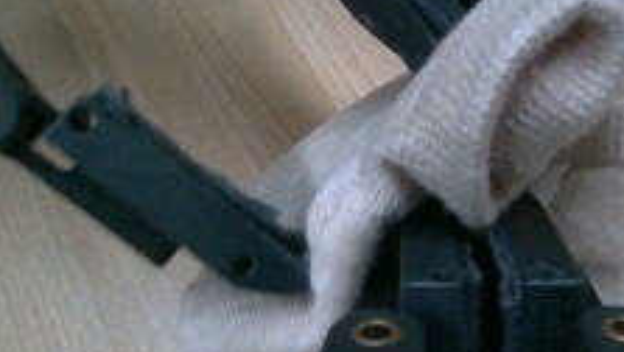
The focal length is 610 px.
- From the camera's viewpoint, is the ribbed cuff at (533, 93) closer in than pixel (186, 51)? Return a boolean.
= True
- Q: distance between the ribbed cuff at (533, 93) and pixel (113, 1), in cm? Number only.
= 16.6
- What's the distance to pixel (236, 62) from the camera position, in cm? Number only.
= 16.6
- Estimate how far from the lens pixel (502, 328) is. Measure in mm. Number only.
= 64
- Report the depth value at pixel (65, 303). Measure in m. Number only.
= 0.155
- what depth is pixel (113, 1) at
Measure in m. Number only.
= 0.196
